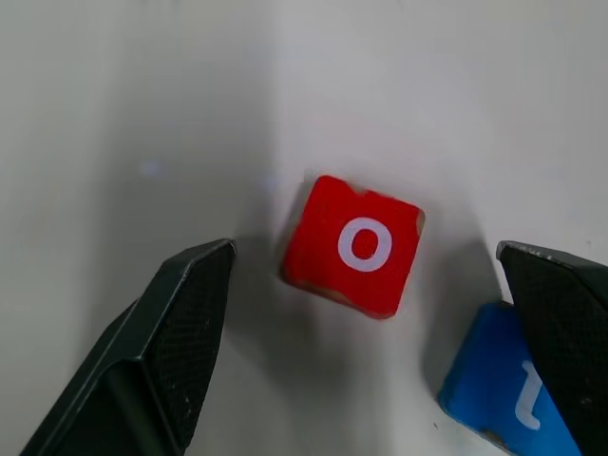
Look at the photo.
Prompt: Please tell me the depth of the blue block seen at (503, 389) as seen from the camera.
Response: It's roughly 3.5 inches from the lens.

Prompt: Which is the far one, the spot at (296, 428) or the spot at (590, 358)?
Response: The spot at (296, 428), it's more distant.

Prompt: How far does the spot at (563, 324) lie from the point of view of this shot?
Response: Estimated at 2.9 inches.

